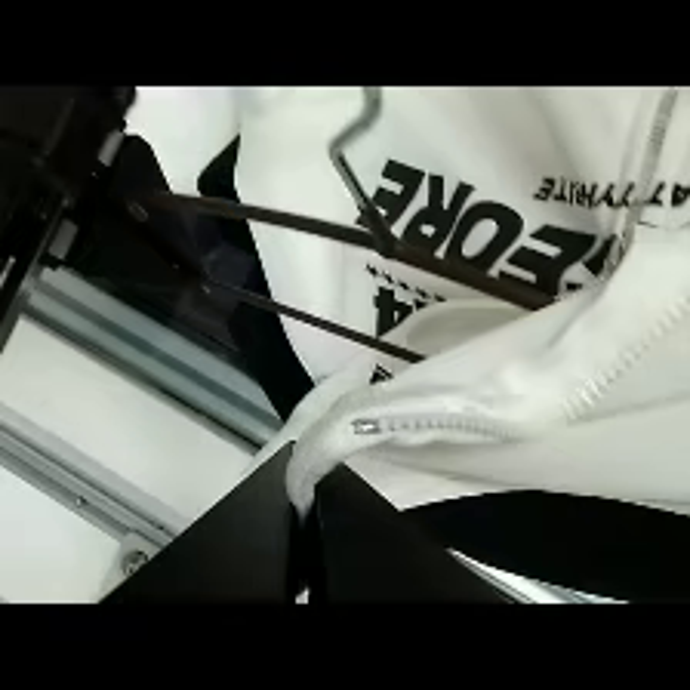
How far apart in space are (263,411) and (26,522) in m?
0.21

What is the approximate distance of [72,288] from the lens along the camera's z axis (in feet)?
1.66

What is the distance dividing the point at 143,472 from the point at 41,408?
9.3cm

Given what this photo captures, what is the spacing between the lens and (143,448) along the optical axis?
50.6 centimetres

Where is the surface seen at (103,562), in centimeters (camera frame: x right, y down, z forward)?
(-14.5, 13.2, 52.2)

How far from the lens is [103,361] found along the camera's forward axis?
1.662 ft

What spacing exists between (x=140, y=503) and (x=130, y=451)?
1.52 inches

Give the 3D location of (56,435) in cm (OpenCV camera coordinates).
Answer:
(-18.0, 3.9, 52.4)

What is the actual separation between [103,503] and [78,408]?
0.237 ft

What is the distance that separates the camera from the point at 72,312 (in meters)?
0.51

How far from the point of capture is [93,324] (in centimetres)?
50.5

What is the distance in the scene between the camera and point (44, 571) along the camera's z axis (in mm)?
538

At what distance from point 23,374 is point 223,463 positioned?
0.17m

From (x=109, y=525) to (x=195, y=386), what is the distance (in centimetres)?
12.6

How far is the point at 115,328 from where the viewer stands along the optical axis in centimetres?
50.0

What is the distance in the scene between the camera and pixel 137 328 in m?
0.50

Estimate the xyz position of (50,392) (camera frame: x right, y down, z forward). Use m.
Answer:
(-0.184, 0.007, 0.521)

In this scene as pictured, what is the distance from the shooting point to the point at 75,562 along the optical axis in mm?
529
